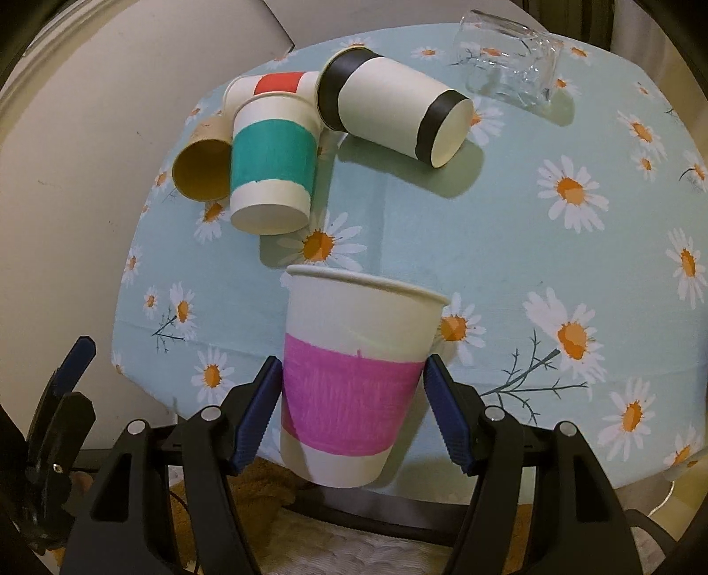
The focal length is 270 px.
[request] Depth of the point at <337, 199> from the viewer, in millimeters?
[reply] Approximately 186 mm.
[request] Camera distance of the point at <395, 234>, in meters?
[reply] Maybe 0.165 m.
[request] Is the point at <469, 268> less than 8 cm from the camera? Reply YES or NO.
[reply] NO
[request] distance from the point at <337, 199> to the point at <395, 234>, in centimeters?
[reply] It's about 5.2 cm.
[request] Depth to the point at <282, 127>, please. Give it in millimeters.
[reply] The point at <282, 127> sits about 150 mm away.
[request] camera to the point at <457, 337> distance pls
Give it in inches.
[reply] Depth: 5.5 in.
